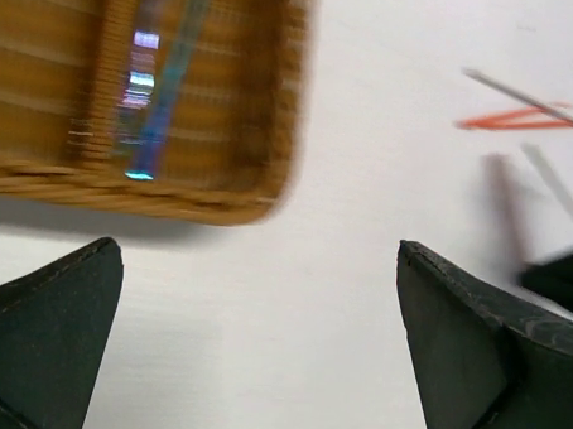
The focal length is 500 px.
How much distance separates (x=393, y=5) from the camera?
0.41 m

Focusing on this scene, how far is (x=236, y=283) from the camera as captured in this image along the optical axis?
0.32 metres

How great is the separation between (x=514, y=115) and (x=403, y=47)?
16.2cm

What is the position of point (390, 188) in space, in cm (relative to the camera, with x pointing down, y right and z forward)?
(-2.1, 8.3, 39.6)

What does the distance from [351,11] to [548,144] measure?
0.29 meters

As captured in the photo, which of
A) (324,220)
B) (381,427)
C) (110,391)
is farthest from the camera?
(381,427)

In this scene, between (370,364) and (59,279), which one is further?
(370,364)

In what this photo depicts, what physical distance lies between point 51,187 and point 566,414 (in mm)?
194

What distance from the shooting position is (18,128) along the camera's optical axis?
0.798 ft

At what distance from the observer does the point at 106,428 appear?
269mm

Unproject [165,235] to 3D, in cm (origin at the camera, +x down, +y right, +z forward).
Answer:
(1.2, -7.1, 29.1)

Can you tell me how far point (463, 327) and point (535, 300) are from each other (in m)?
0.45

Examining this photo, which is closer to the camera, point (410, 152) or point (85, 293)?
point (85, 293)

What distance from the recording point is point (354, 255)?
0.37 meters

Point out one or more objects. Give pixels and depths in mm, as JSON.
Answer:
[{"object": "wicker tray", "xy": [245, 201], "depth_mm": 250}]

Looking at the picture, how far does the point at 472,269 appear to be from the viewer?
45.1cm

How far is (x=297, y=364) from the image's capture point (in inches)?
13.41

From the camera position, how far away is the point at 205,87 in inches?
11.75
